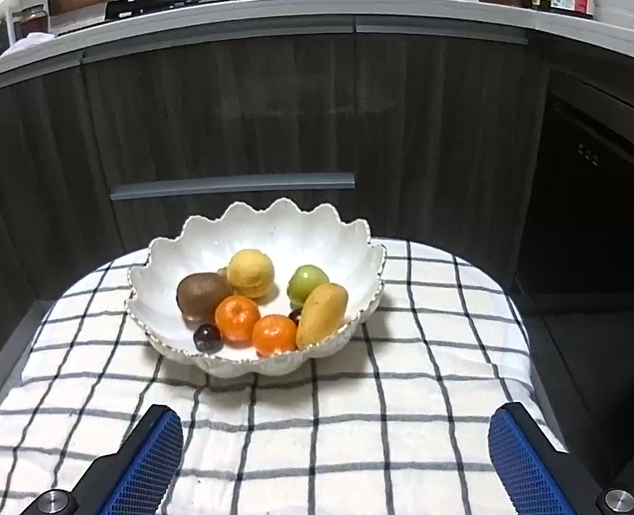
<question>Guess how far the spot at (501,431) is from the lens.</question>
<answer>9.9 centimeters</answer>
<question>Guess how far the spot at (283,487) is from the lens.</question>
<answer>32.5 centimeters</answer>
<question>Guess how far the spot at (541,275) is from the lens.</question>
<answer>90.2 centimeters</answer>
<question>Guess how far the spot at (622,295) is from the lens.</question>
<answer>58.0 centimeters</answer>
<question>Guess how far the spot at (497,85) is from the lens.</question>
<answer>83.9 centimeters</answer>
